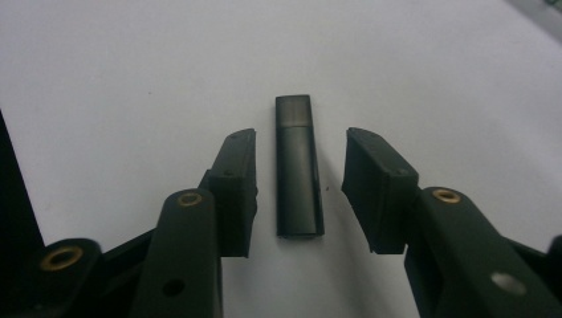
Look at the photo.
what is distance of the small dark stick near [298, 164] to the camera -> approximately 11.6 cm
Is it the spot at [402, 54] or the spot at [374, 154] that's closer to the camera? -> the spot at [374, 154]
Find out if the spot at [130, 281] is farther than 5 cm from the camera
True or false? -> true
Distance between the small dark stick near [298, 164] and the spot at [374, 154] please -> approximately 3.9 cm
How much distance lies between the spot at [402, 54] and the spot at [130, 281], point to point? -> approximately 14.1 cm
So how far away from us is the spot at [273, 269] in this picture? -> approximately 11.3 cm
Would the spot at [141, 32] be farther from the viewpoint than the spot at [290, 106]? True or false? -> true
